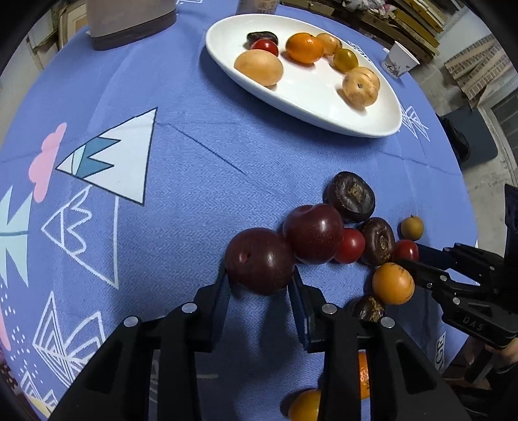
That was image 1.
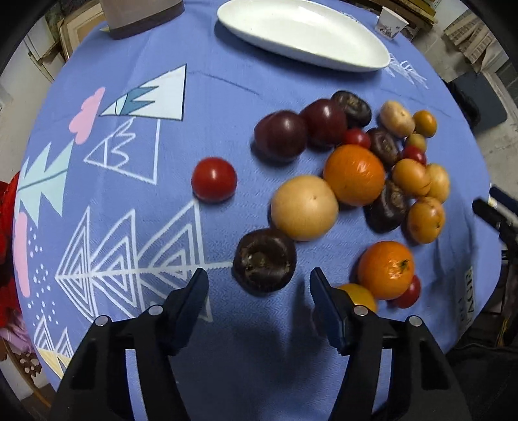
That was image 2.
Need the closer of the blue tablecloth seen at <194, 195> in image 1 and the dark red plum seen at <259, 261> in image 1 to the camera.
The dark red plum

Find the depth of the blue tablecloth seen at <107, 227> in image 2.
12.7 cm

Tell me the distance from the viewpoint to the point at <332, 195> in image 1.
14.2 cm

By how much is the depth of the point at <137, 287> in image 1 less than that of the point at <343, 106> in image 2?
3.9 cm

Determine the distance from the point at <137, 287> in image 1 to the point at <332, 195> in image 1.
15.4 cm

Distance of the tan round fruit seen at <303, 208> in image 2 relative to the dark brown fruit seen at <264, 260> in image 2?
3.9 cm

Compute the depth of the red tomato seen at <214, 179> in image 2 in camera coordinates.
12.0 cm

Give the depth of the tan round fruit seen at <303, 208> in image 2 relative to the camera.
11.6 cm

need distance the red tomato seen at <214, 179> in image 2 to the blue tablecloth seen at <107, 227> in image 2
10.1 cm

